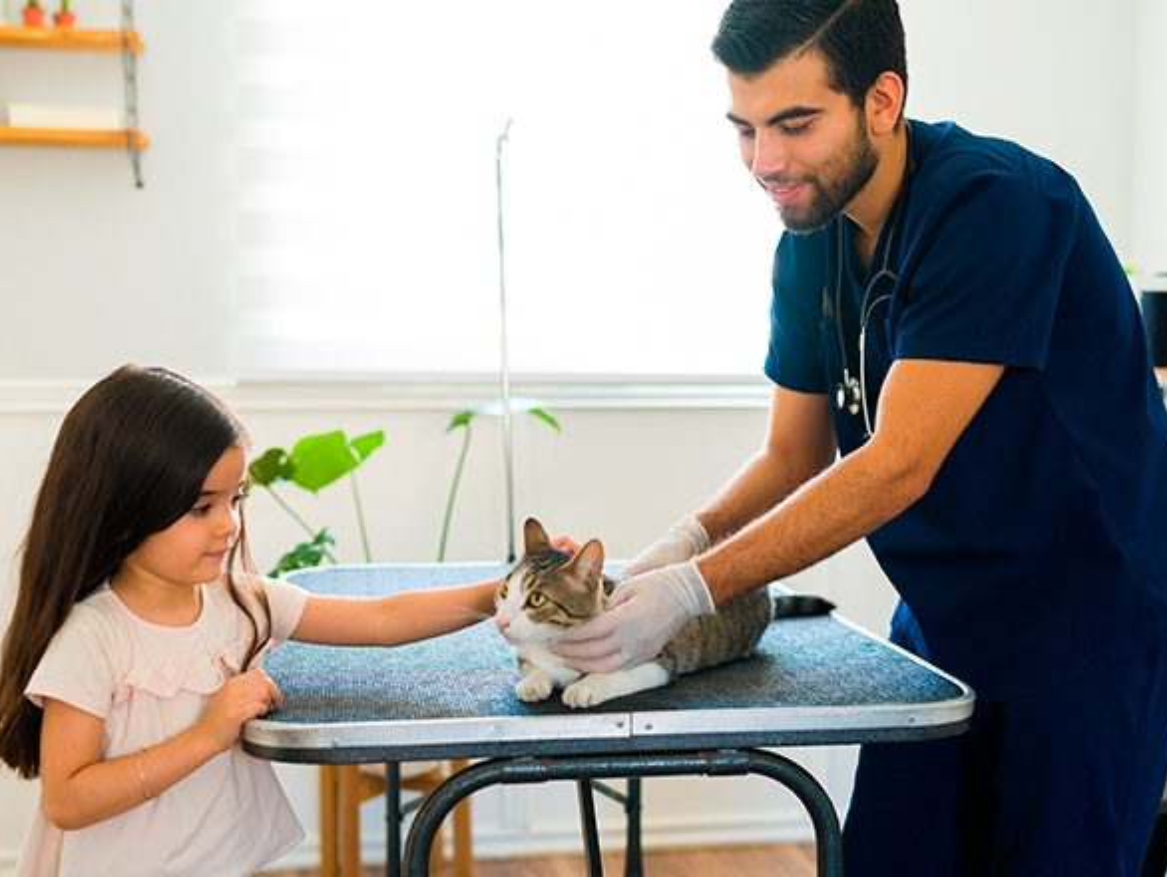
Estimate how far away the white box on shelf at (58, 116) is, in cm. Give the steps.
Opposite edges: (7, 115), (122, 121)
True span ~ 22.2 cm
Span in pixels = sqrt((122 - 7)**2 + (121 - 115)**2) = 115 px
Focal length ~ 1420 px
Depth = focal length * true span / span in pixels = 1420 * 22.2 / 115 = 274.1 cm
